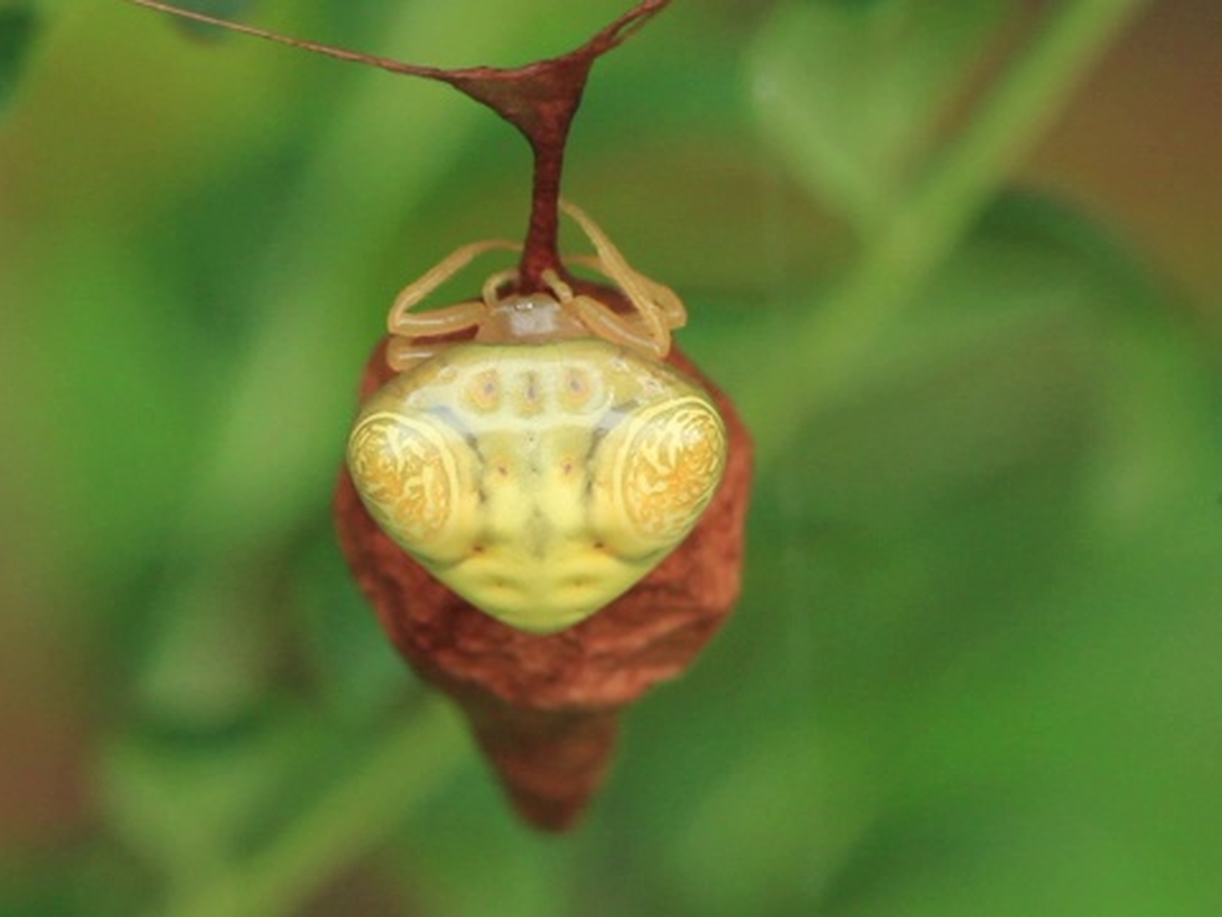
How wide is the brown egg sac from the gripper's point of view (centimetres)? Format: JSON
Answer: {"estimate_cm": 1.1}
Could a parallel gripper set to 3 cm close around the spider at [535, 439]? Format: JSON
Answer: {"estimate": true}
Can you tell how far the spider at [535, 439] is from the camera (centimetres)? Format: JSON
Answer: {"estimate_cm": 9.6}
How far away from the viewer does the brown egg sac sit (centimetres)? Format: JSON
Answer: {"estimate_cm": 10.7}
